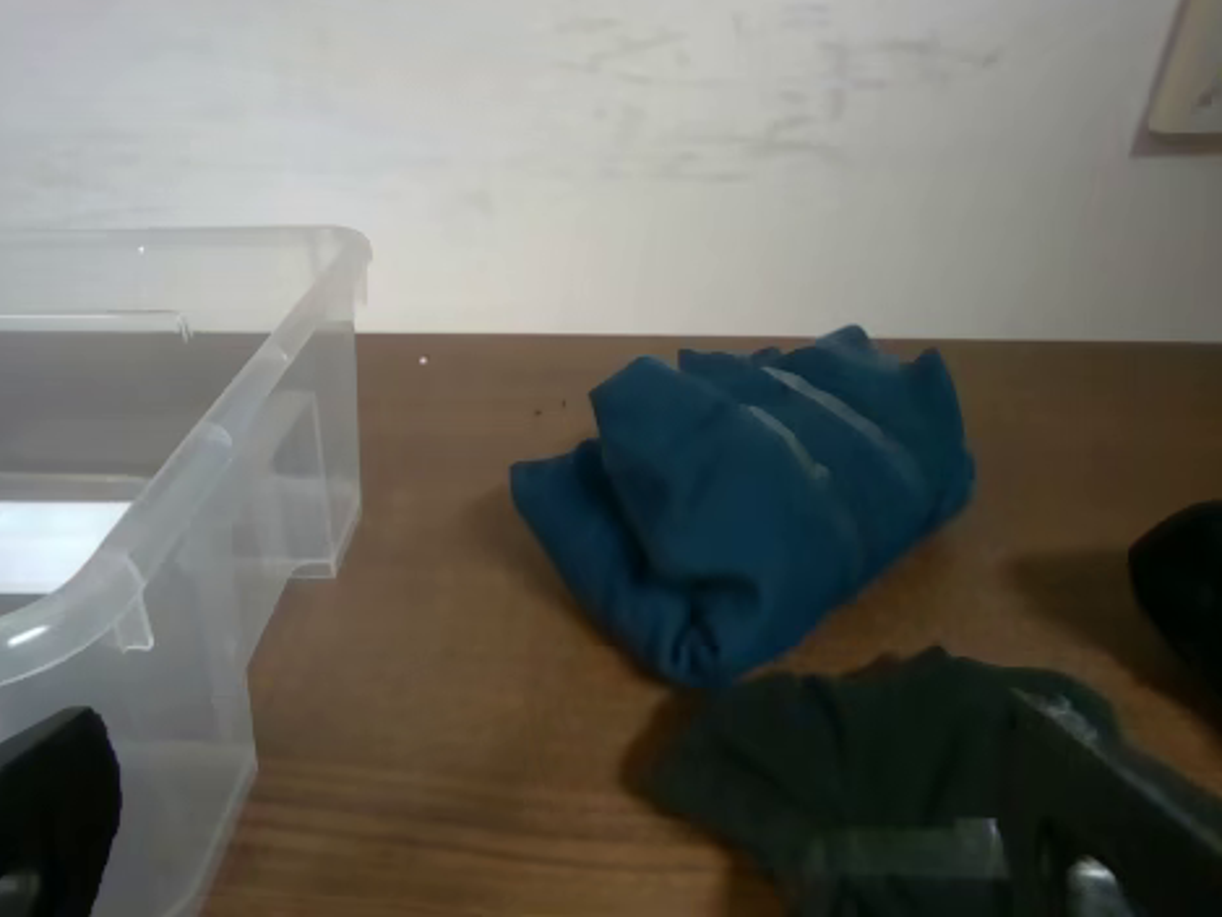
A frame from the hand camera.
Input: With fingers that open to 24 cm, is the blue garment at 775,462 narrow enough for the gripper to close around it? (yes/no)
Output: Yes.
Input: Which direction on screen, down or up, brings the blue garment at 775,462 to the black garment at 816,756?
Output: Down.
Input: Is it left or right that the black garment at 816,756 needs to move in order to be horizontally centred in the image?
Output: Left.
